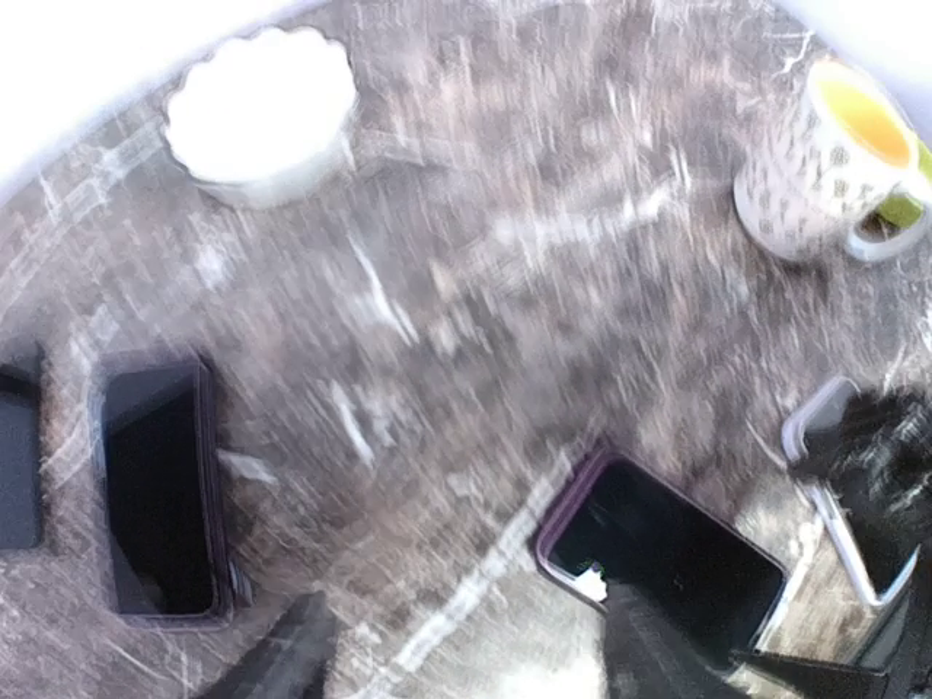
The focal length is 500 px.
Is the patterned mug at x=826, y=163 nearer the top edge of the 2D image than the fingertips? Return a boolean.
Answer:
true
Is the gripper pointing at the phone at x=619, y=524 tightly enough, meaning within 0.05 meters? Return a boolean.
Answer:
false
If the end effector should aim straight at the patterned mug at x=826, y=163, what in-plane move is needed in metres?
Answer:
0.209 right, 0.097 up
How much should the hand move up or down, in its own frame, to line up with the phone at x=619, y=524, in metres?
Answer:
0.087 down
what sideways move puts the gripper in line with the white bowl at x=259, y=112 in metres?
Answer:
0.141 left
